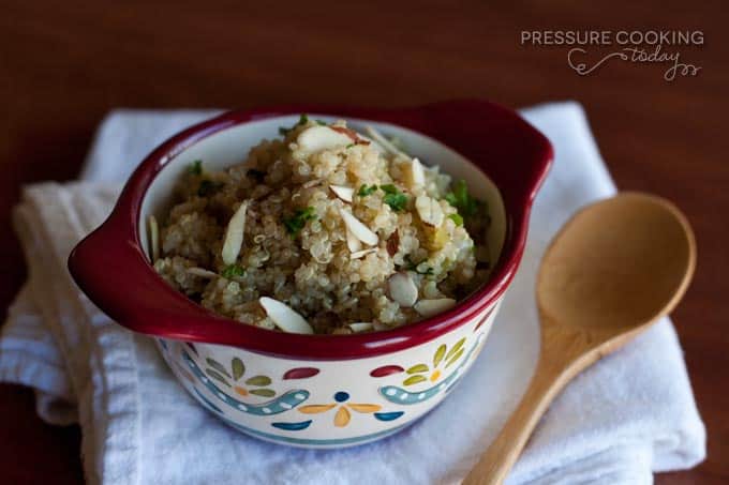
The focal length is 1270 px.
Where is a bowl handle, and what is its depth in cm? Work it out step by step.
Pixel: (128, 278)
Edges: (90, 233), (180, 338)
Size in the image = √((180 - 90)² + (338 - 233)²) = 138 px
Real size ≈ 4.4 cm
Depth = focal length × real size / size in the image = 1270 × 4.4 / 138 = 40.5 cm
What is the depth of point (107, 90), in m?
0.659
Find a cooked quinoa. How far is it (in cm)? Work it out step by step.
Pixel: (324, 235)
Edges: (153, 238), (485, 235)
Size in the image = √((485 - 153)² + (238 - 235)²) = 332 px
Real size ≈ 11.0 cm
Depth = focal length × real size / size in the image = 1270 × 11.0 / 332 = 42.1 cm
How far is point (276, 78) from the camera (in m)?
0.668
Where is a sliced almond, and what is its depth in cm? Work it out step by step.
Pixel: (235, 235)
Edges: (226, 263), (243, 200)
Size in the image = √((243 - 226)² + (263 - 200)²) = 65 px
Real size ≈ 2.2 cm
Depth = focal length × real size / size in the image = 1270 × 2.2 / 65 = 43.0 cm
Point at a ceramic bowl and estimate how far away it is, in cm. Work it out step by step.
Pixel: (296, 362)
Edges: (120, 323), (527, 216)
Size in the image = √((527 - 120)² + (323 - 216)²) = 421 px
Real size ≈ 13.9 cm
Depth = focal length × real size / size in the image = 1270 × 13.9 / 421 = 41.9 cm
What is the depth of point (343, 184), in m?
0.425
